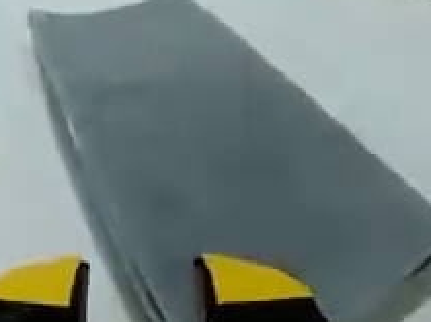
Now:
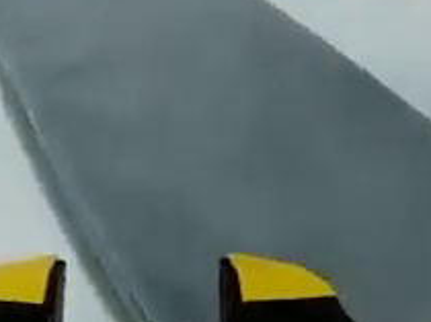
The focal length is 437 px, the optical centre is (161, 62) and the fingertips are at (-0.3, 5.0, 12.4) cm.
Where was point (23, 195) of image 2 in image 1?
[56, 198]
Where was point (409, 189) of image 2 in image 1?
[363, 217]
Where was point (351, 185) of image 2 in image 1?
[315, 208]
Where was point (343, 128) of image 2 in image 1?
[316, 166]
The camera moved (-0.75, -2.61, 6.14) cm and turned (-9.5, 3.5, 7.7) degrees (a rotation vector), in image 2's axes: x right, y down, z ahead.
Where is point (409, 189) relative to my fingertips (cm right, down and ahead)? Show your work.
Same point in image 1: (363, 217)
Lens distortion: noticeable, but triangulation still works here
Corrected for the turn = (363, 217) rotated by (9.5, -3.5, -7.7) degrees = (338, 112)
Disparity in y = 112 - 189 = -77 px
Pixels from centre = 112 - 62 = 50 px
Depth = (focal length * move down - pixels from centre * move ahead) / disparity = (437 * (-2.61) - 50 * 6.14) / (-77) = (-1140.57 - 307) / (-77) = -1447.57 / (-77) = 18.8 cm
Right of the camera: about 12.5 cm
Down from the camera: about 6.4 cm
From the fingertips = (right, down, depth) - fingertips = (12.5, 6.4, 18.8) - (-0.3, 5.0, 12.4) = (12.8, 1.4, 6.4) cm
Is that point where the fingertips would close? no
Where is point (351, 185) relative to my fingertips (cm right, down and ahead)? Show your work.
Same point in image 1: (315, 208)
Lens distortion: noticeable, but triangulation still works here
Corrected for the turn = (315, 208) rotated by (9.5, -3.5, -7.7) degrees = (293, 110)
Disparity in y = 110 - 185 = -75 px
Pixels from centre = 110 - 62 = 48 px
Depth = (focal length * move down - pixels from centre * move ahead) / disparity = (437 * (-2.61) - 48 * 6.14) / (-75) = (-1140.57 - 294.72) / (-75) = -1435.29 / (-75) = 19.1 cm
Right of the camera: about 9.3 cm
Down from the camera: about 6.0 cm
From the fingertips = (right, down, depth) - fingertips = (9.3, 6.0, 19.1) - (-0.3, 5.0, 12.4) = (9.6, 1.0, 6.7) cm
Is that point where the fingertips would close? no
